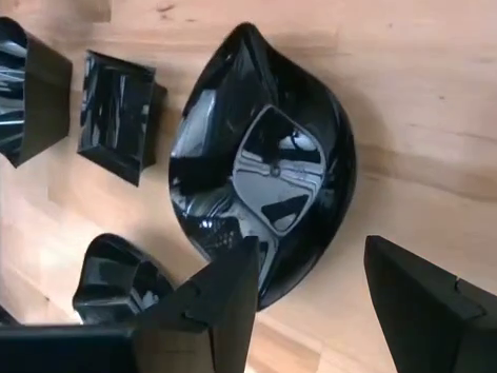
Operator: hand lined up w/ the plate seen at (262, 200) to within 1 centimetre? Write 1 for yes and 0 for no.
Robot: 0
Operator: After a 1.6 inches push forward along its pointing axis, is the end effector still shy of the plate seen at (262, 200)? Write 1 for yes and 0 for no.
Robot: 0
